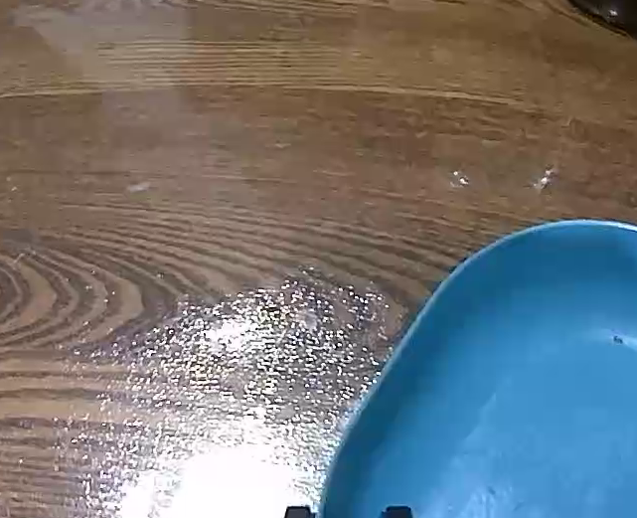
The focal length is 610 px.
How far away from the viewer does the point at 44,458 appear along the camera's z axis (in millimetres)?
134

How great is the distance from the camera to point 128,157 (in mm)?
189

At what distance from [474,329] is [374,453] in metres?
0.04

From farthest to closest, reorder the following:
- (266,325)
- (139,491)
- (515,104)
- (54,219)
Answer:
(515,104)
(54,219)
(266,325)
(139,491)

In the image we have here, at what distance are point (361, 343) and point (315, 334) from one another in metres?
0.01

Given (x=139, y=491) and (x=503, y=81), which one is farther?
(x=503, y=81)

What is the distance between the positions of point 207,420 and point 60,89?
0.479 ft

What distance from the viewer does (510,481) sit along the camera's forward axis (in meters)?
0.12

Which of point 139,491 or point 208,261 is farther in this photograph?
point 208,261

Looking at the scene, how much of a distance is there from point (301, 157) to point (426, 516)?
4.41 inches

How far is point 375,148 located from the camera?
0.616 ft

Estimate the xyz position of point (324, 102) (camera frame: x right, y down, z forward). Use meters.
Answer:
(0.002, -0.053, 0.200)

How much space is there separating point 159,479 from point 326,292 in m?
0.06

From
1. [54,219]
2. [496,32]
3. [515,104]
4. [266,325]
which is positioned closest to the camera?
[266,325]

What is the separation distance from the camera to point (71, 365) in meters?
0.15

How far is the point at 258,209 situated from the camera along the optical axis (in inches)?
6.89

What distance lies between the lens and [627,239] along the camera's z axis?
0.13 meters

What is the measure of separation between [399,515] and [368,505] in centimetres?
1.3

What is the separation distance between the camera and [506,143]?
0.19 meters

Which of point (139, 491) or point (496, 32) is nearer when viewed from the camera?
point (139, 491)

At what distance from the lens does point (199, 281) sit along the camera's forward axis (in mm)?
161

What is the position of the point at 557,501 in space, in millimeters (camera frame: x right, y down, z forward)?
(53, 52, 119)

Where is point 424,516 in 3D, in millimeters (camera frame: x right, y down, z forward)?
(23, 54, 120)
